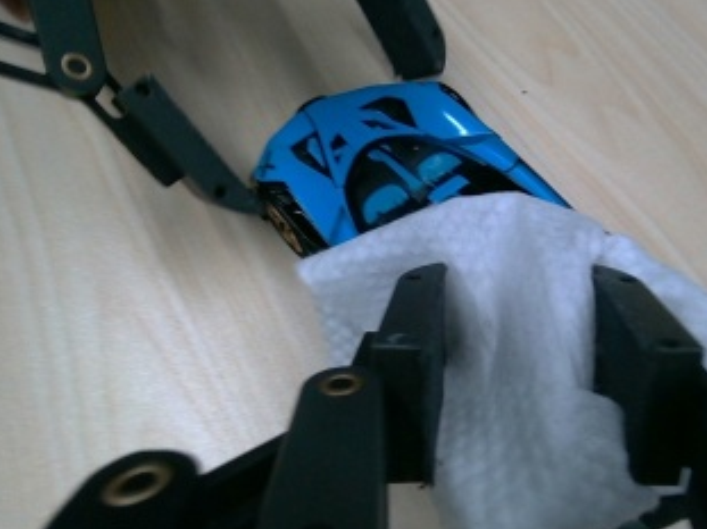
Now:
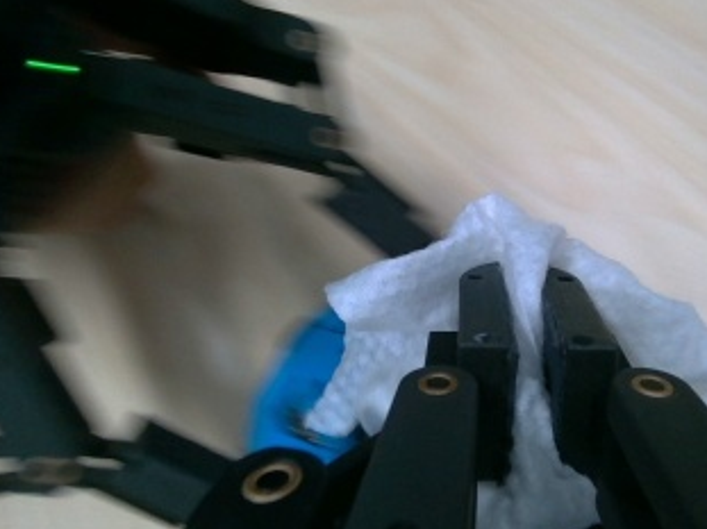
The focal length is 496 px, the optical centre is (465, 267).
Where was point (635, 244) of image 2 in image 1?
[589, 122]
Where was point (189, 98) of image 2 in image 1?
moved
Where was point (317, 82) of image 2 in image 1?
moved
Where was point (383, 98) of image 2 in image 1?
out of view
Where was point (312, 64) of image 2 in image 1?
moved
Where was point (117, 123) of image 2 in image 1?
moved
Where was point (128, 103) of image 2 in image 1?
moved
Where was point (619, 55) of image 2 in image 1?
out of view
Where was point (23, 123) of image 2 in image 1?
out of view
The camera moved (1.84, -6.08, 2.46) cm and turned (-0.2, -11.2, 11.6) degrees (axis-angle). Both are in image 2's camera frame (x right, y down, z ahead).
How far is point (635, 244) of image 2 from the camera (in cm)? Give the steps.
Same point in image 1: (589, 122)
Lens distortion: small
Without the rotation = (589, 122) rotated by (0.2, 11.2, -11.6) degrees = (663, 77)
Shift in y = 77 − 244 = -167 px
Pixels from centre = 77 − 267 = -190 px
Depth = (focal length × move down − pixels from centre × move ahead) / shift = (496 × (-6.08) − (-190) × 2.46) / (-167) = (-3015.68 − (-467.4)) / (-167) = -2548.28 / (-167) = 15.3 cm
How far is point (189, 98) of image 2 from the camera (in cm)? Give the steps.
Same point in image 1: it moved, so can't triangulate
Estimated depth ≈ 10.2 cm
